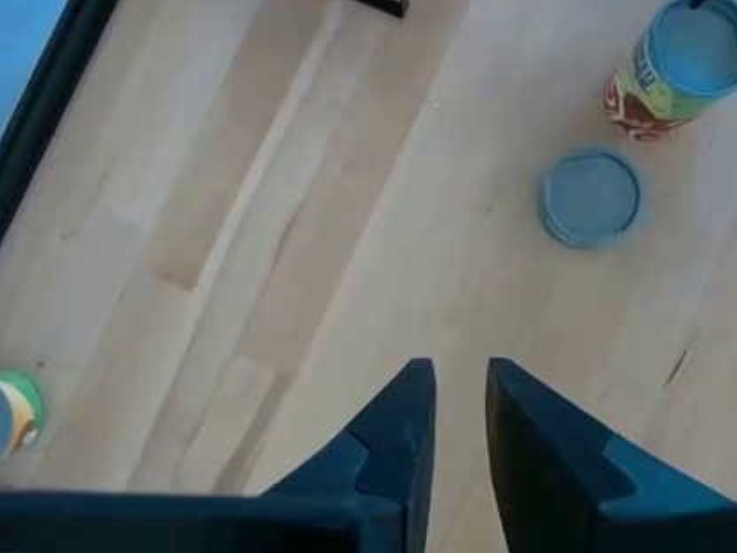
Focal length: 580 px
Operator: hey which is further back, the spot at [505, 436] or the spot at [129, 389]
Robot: spot at [129, 389]
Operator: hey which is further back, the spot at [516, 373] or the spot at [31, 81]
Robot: spot at [31, 81]
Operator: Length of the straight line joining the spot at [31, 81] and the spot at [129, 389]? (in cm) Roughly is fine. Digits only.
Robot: 23
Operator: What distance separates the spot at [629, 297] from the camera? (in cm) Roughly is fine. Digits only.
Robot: 39
